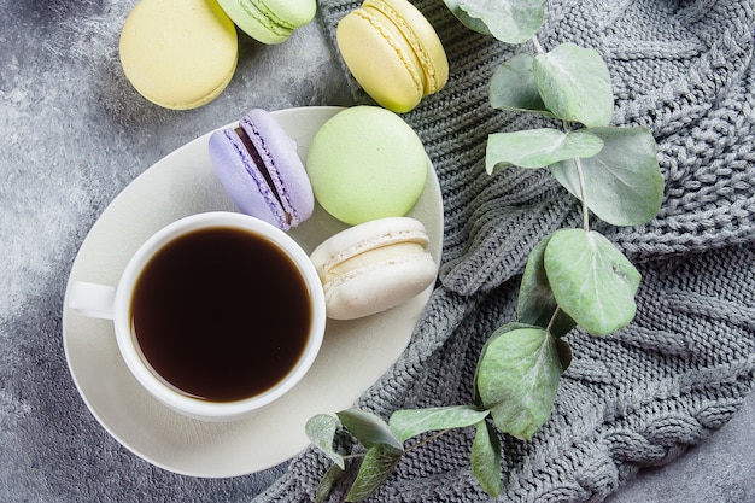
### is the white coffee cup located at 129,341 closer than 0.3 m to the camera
no

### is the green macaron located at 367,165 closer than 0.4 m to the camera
no

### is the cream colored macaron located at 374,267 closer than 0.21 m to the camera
no

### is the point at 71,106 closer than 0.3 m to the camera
no

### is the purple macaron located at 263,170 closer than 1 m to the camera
yes

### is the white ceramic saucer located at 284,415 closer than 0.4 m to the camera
no

